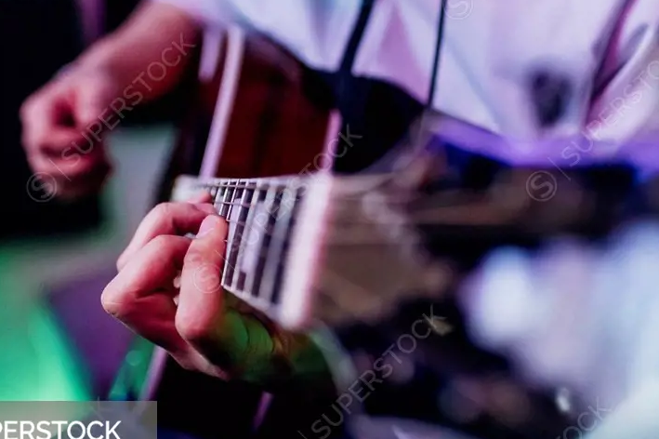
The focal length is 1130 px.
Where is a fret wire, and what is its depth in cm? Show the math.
Location: (265, 242)
Edges: (256, 297), (273, 186)
Apparent size = √((273 − 256)² + (297 − 186)²) = 112 px
True size ≈ 4.1 cm
Distance from the camera = focal length × true size ÷ apparent size = 1130 × 4.1 ÷ 112 = 41.4 cm
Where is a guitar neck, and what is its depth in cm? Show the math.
Location: (265, 238)
Edges: (240, 179), (296, 325)
Apparent size = √((296 − 240)² + (325 − 179)²) = 156 px
True size ≈ 5.8 cm
Distance from the camera = focal length × true size ÷ apparent size = 1130 × 5.8 ÷ 156 = 42.0 cm
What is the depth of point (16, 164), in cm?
41.7
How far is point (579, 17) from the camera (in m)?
0.411
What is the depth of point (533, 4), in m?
0.414
